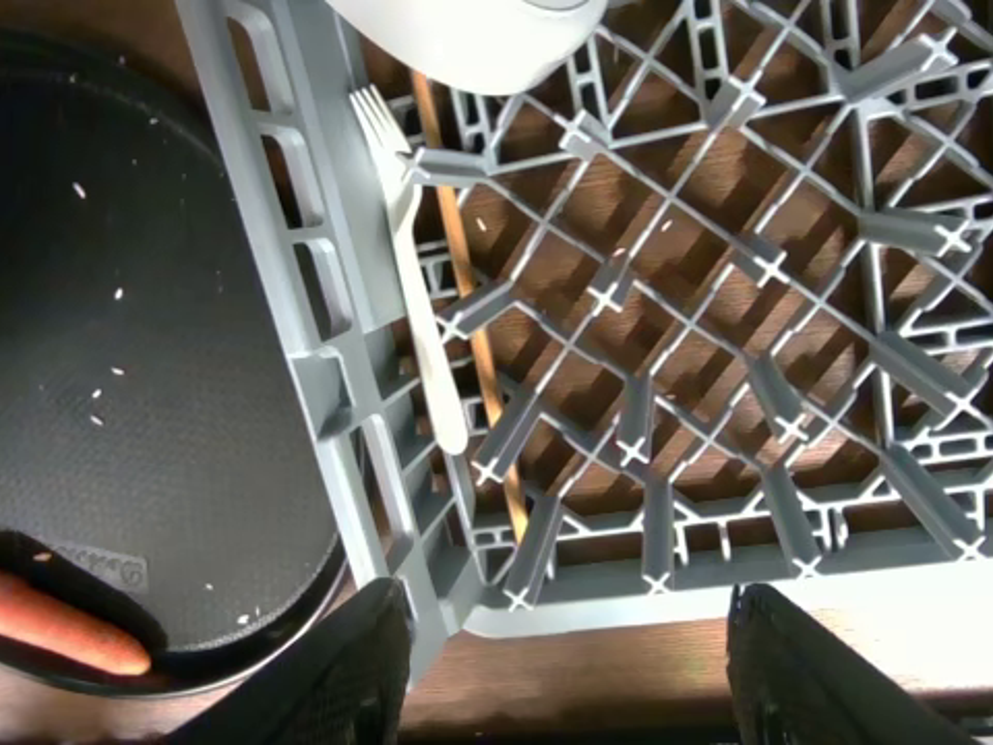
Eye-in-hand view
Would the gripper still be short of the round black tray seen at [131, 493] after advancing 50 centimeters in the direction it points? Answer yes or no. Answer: No
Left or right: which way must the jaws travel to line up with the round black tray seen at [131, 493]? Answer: left
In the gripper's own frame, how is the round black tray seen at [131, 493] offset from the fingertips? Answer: Left by 24.6 centimeters / down by 14.5 centimeters / forward by 23.7 centimeters
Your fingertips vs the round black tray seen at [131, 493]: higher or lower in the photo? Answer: Lower
